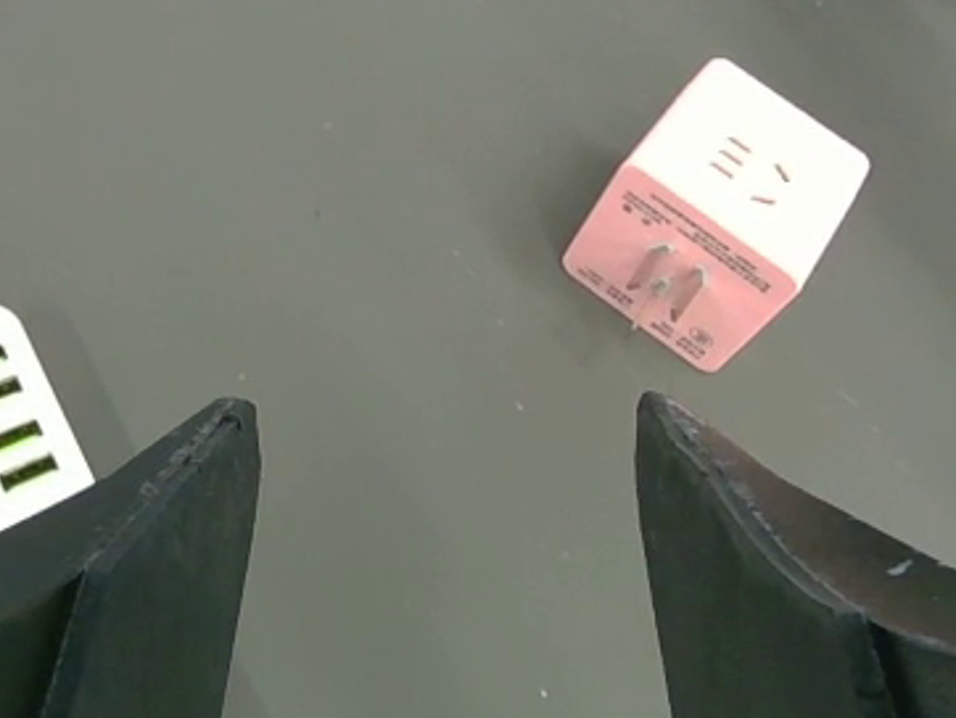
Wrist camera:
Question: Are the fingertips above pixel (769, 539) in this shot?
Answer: Yes.

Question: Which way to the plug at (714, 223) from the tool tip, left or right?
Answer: Should be right.

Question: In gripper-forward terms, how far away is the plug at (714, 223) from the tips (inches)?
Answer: 4.6 inches or so.

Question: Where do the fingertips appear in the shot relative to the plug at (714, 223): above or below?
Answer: The fingertips appear below the plug at (714, 223) in the shot.

